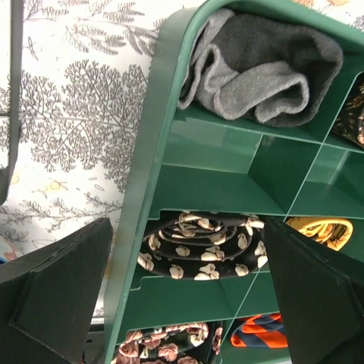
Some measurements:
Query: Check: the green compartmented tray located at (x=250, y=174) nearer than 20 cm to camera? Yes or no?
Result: no
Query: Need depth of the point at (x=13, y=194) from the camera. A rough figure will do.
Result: 0.22 m, roughly.
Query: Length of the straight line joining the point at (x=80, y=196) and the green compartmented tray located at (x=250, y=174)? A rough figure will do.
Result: About 0.15 m.
